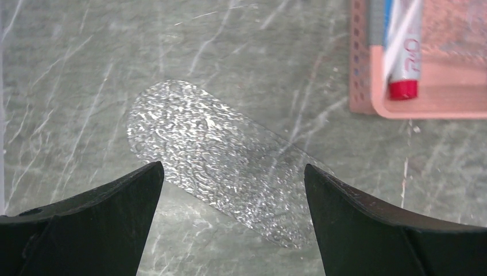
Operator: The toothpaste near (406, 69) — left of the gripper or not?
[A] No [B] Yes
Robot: [A]
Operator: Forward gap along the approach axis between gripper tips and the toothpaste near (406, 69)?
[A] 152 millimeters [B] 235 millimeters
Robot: [A]
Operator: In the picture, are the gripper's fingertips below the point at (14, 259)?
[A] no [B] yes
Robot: [A]
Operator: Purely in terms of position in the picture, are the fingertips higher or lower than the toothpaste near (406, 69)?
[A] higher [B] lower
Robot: [B]
